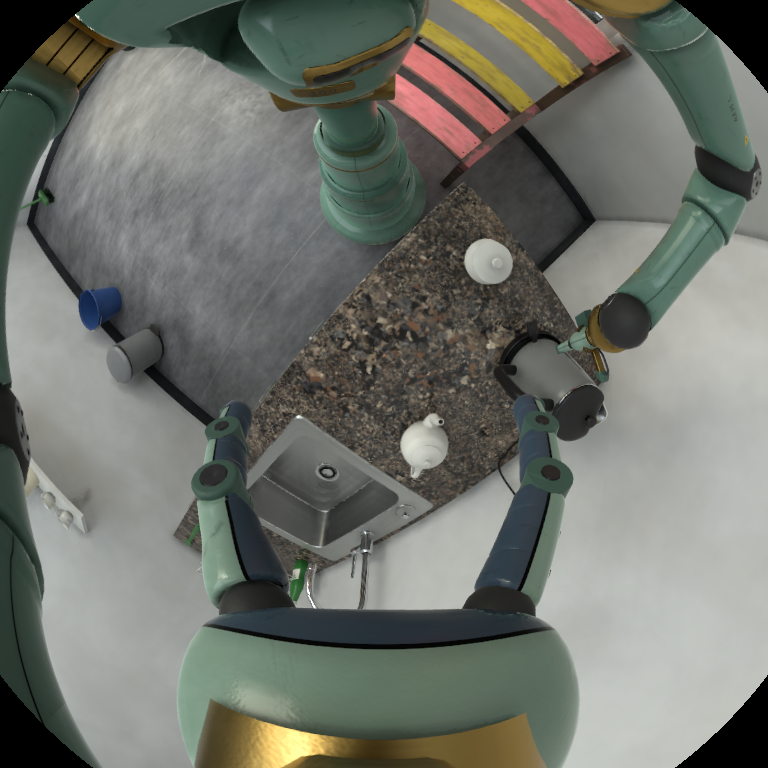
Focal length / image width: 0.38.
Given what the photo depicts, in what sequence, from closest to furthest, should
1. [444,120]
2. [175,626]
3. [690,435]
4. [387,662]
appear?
[387,662] < [690,435] < [444,120] < [175,626]

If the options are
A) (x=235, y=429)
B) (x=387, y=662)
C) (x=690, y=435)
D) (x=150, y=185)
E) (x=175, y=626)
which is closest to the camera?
(x=387, y=662)

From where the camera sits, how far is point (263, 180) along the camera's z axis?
1.147 metres

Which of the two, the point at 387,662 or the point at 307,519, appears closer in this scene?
the point at 387,662

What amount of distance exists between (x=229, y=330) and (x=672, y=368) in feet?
6.419

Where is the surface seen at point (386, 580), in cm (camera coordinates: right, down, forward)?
(0.8, 63.3, 78.9)

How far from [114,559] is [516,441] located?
172.3cm

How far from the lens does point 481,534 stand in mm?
666

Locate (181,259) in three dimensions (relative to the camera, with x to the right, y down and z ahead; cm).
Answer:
(-119.5, -73.5, 131.3)

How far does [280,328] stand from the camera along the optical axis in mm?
1525

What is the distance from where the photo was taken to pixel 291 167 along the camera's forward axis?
112.5 cm

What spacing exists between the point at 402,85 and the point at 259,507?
1602 millimetres

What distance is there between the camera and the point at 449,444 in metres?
0.734

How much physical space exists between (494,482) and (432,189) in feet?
4.289

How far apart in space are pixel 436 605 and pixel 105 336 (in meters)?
2.452

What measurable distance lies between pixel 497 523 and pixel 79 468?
184.4cm

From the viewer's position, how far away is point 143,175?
1.024 m

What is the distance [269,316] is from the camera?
4.898ft

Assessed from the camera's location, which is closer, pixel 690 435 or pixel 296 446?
pixel 690 435

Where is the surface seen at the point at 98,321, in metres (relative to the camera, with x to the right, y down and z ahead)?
(-1.844, -0.404, 1.196)

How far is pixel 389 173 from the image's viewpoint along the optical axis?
0.552 metres

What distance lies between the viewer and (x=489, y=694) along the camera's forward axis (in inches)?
0.59

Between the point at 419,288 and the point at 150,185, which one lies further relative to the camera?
the point at 150,185
